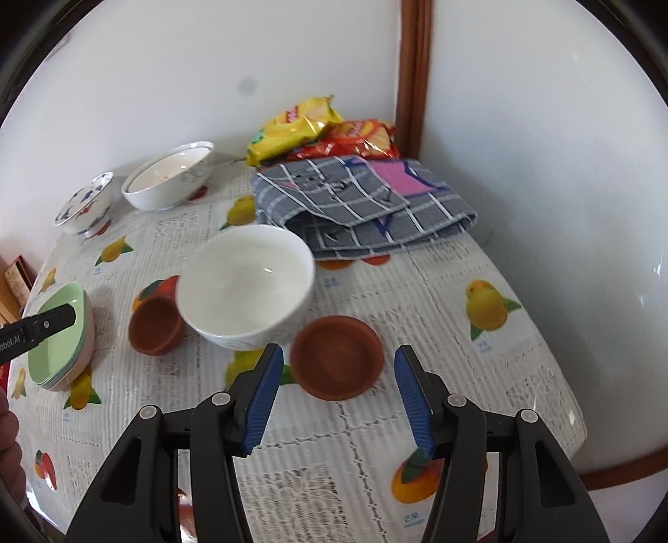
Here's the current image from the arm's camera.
- what's the real distance the surface at (447, 413) to the surface at (436, 365)
A rough figure will do. Answer in a sentence.
- That's roughly 154mm.
- the depth at the surface at (196, 102)? A rough figure will do. Tell me briefly.
- Depth: 376mm.
- How much distance separates the camera from the surface at (342, 497)? A rough figure will do. Tell me briefly.
- Somewhere near 144mm.
- Quick one: depth of the surface at (436, 365)? A rough figure will do. Answer in a sentence.
- I'd estimate 211mm.
- How far is it from the surface at (342, 497) over to the surface at (380, 91)? A rough figure will do. Tell me briefly.
- Best guess: 708mm.
